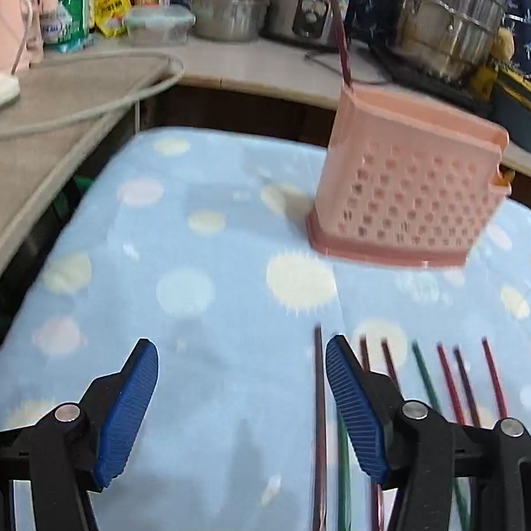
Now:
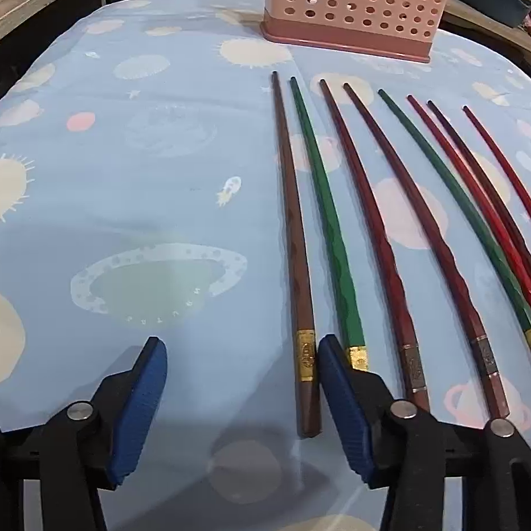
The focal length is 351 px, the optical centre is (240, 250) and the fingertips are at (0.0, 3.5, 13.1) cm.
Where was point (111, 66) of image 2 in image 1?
[153, 283]
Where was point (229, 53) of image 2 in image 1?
[275, 282]
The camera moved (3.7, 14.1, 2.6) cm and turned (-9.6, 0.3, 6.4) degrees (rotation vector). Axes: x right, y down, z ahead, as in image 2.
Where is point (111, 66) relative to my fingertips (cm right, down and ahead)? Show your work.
In image 1: (153, 283)
Lens distortion: too large to triangulate
Depth by eye ≈ 24.8 cm
Right of the camera ≈ -10.6 cm
Down from the camera ≈ -15.2 cm
From the fingertips = (right, down, depth) - fingertips = (-10.6, -15.2, 24.8) - (0.0, 3.5, 13.1) = (-10.6, -18.7, 11.7) cm
Between the fingers? no
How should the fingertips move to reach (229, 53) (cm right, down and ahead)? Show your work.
In image 1: (275, 282)
Lens distortion: too large to triangulate
Depth by eye ≈ 26.5 cm
Right of the camera ≈ -0.9 cm
Down from the camera ≈ -16.8 cm
From the fingertips = (right, down, depth) - fingertips = (-0.9, -16.8, 26.5) - (0.0, 3.5, 13.1) = (-0.9, -20.3, 13.4) cm
Between the fingers? no
